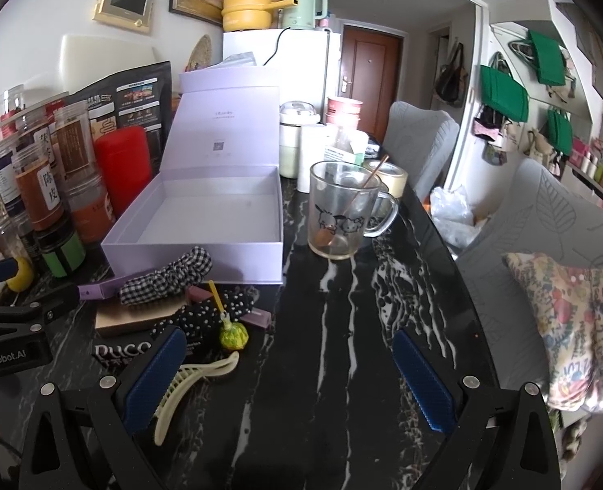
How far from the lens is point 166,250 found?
241 mm

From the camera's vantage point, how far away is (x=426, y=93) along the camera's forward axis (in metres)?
2.371

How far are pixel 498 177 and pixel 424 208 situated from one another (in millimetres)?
1783

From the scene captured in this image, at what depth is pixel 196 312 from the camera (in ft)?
0.621

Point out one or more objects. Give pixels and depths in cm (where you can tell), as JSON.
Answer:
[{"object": "spoon", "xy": [325, 236], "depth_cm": 30.4}, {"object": "green lollipop", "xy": [233, 334], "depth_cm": 20.1}, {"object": "checked scrunchie", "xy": [164, 275], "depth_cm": 19.8}, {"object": "floral cushion", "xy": [571, 326]}, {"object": "dotted scrunchie", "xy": [209, 307], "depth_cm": 19.7}]

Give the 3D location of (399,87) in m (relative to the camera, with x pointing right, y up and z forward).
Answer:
(1.434, 2.265, 2.897)

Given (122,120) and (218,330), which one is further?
(122,120)

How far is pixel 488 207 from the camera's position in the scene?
1.692 meters

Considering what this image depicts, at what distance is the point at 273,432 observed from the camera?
15.6 centimetres

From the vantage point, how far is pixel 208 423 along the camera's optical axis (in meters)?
0.154

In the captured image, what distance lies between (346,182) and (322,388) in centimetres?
24.9

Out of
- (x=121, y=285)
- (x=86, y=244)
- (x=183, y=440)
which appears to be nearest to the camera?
(x=183, y=440)

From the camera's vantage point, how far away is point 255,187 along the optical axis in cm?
43.8

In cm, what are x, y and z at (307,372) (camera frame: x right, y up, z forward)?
(0.7, -11.3, 20.3)

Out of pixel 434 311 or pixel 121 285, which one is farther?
pixel 434 311

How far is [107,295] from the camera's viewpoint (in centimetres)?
17.2

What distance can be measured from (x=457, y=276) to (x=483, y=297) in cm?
16.5

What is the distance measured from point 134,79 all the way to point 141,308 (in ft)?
1.462
